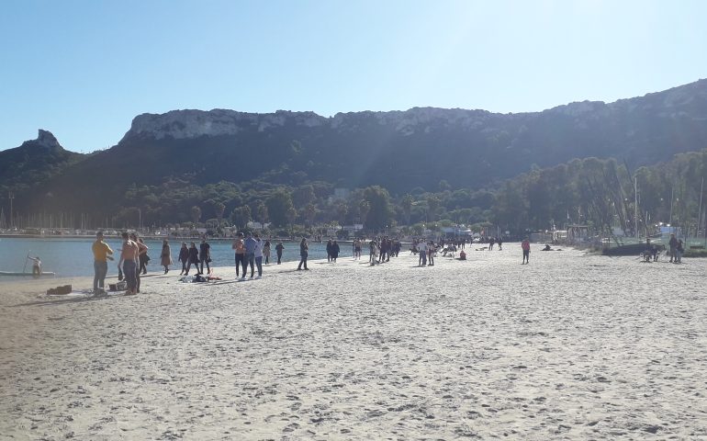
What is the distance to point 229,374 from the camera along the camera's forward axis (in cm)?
727

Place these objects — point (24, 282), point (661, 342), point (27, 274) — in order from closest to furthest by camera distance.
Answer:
point (661, 342)
point (24, 282)
point (27, 274)

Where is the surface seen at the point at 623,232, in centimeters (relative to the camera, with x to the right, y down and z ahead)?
(3082, 141, 6962)

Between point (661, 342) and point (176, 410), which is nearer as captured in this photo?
point (176, 410)

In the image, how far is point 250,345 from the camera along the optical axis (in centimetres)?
916

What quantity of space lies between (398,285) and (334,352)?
463 inches

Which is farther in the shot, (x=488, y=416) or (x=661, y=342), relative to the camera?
(x=661, y=342)

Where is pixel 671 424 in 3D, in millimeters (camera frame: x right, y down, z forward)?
(2645, 1691, 5078)

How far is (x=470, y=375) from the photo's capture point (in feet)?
22.9

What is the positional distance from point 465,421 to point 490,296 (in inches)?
419

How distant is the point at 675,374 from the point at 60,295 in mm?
15959

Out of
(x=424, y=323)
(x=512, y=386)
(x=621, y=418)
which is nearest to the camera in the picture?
(x=621, y=418)

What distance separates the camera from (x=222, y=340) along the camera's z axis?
9656 millimetres

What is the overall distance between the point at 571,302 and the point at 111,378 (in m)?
10.3

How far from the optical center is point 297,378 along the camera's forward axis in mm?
7016

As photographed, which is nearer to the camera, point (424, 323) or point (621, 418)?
point (621, 418)

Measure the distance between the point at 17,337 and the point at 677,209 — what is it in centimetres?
7154

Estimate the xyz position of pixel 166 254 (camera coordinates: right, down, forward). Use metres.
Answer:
(-8.01, 1.44, 26.19)

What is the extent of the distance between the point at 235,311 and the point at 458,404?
26.9ft

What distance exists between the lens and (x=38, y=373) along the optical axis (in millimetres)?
7625

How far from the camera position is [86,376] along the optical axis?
24.1ft

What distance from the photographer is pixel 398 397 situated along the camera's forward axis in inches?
244

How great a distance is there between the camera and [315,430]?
5.22 meters
